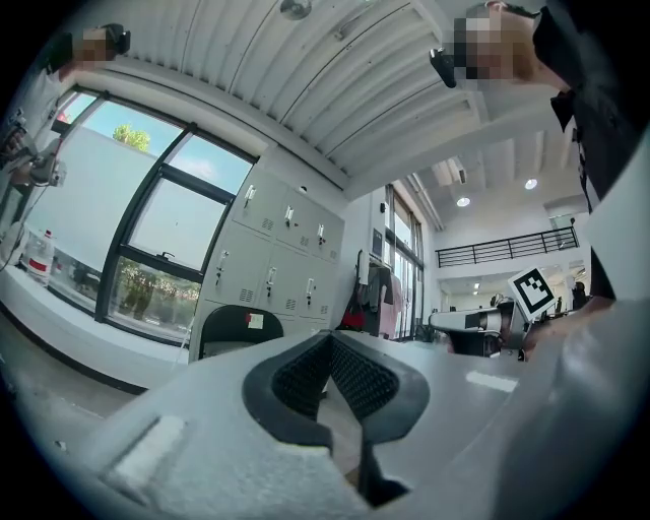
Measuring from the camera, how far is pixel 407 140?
1.40 m

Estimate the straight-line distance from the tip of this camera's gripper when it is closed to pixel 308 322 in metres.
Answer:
0.99

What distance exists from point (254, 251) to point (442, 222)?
7.54 metres

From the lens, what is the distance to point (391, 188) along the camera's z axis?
418.1cm

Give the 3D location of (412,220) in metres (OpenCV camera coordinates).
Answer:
(3.337, -1.324, 5.387)

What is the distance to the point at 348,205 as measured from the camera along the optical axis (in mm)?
2231

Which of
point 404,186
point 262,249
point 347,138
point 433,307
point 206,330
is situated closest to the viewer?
point 206,330

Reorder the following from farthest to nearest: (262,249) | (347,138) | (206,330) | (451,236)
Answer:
(451,236) > (347,138) > (262,249) > (206,330)

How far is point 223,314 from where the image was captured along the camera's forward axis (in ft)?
2.11

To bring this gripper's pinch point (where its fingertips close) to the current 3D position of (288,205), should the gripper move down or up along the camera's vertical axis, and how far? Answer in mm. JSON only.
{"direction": "up", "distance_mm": 401}

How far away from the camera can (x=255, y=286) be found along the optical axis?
0.81 m

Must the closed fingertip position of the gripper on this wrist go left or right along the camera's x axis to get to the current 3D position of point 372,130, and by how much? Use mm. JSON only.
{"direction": "right", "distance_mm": 511}

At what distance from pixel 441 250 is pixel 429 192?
2.55 metres

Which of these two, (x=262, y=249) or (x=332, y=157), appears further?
(x=332, y=157)

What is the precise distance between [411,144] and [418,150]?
0.15 metres

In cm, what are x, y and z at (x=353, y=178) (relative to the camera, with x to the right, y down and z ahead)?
(40.2, -112.5, 208.1)

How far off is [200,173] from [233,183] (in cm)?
37.2

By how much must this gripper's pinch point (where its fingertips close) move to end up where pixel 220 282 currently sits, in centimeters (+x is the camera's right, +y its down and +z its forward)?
(-54.8, 8.9, 57.9)

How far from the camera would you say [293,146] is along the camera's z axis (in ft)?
5.17

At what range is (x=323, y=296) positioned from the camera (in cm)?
112.5

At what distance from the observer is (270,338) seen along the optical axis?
2.523ft

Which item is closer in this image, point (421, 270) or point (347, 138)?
point (347, 138)

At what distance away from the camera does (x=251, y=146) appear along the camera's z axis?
1.47m

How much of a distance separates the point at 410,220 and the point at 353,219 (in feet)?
13.53

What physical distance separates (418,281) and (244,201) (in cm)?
552.8

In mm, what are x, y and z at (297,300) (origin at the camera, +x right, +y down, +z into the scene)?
(-193, 297, 975)

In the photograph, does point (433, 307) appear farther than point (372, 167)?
Yes
